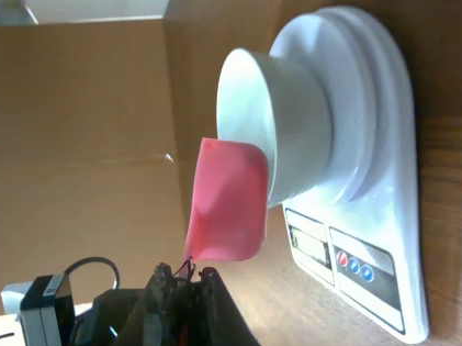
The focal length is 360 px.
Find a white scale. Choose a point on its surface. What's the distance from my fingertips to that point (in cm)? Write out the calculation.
Where the fingertips would meet: pixel (192, 284), depth: about 9.5 cm
White scale: pixel (353, 215), depth: about 24.4 cm
Ahead = object depth - fingertip depth = 24.4 - 9.5 = 14.9 cm
Right of the fingertips: about 11.1 cm
Down from the fingertips: about 0.8 cm
Distance = sqrt(ahead^2 + right^2 + down^2) = sqrt(14.9^2 + 11.1^2 + 0.8^2) = 18.6 cm
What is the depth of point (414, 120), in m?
0.21
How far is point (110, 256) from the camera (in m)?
1.02
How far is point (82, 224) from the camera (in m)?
1.00
